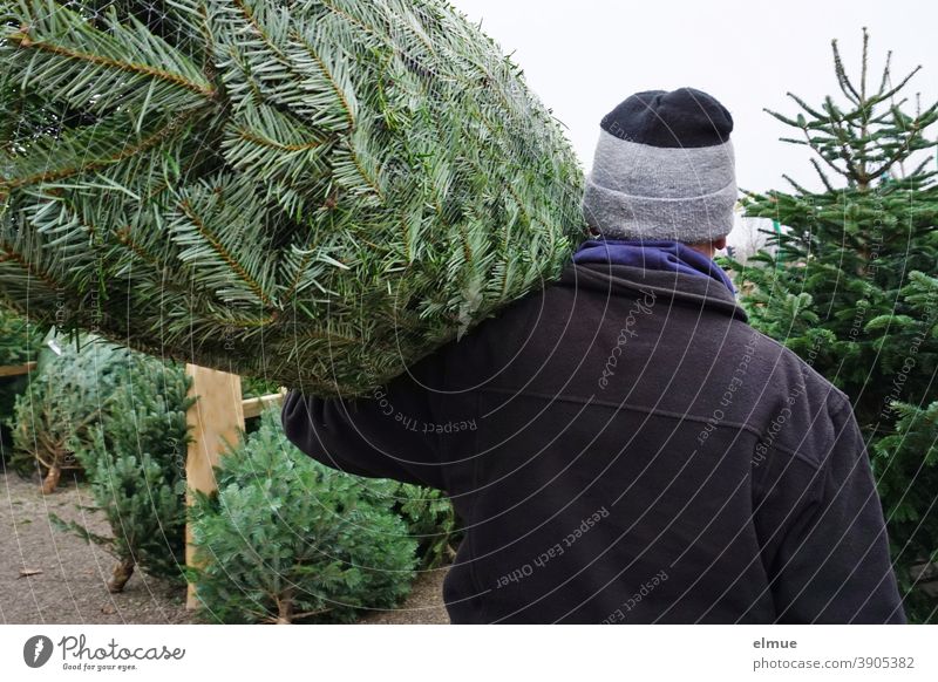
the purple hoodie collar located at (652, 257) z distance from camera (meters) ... 1.872
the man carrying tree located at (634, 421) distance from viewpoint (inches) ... 72.6
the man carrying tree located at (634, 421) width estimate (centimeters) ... 60.9
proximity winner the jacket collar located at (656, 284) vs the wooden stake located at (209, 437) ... jacket collar
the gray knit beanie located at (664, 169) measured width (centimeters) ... 23.6
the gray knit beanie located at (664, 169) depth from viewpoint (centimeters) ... 189.9
